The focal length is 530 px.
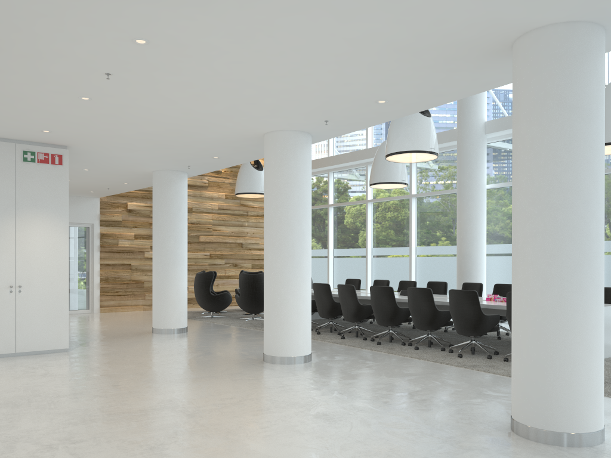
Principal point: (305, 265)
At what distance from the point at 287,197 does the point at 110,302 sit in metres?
9.16

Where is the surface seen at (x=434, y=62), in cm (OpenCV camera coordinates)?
(113, -178, 465)

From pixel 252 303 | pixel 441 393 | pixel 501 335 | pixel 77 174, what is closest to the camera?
pixel 441 393

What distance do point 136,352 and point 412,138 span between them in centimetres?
537

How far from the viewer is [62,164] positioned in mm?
7906

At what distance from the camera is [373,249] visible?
1543 centimetres

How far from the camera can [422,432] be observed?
4.20 m

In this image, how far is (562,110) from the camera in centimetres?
386

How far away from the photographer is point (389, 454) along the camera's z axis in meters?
3.70

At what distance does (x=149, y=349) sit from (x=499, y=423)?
5.51m

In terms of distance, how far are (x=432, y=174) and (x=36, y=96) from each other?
1034 centimetres

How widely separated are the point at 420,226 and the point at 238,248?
5.83 metres

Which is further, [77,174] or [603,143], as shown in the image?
[77,174]

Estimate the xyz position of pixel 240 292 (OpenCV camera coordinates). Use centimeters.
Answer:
(-150, 62, 1225)

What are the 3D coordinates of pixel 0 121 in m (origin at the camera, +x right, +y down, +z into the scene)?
(-3.80, -1.80, 6.58)

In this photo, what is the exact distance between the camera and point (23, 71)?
4881 mm

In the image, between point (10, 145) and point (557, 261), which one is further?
point (10, 145)

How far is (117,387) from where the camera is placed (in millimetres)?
5665

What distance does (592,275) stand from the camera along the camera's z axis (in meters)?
3.87

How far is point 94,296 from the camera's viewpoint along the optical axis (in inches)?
557

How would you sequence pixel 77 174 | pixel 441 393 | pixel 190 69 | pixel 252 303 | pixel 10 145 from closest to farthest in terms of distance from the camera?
pixel 190 69
pixel 441 393
pixel 10 145
pixel 77 174
pixel 252 303

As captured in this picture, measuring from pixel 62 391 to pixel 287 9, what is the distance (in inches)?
170

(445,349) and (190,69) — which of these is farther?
(445,349)
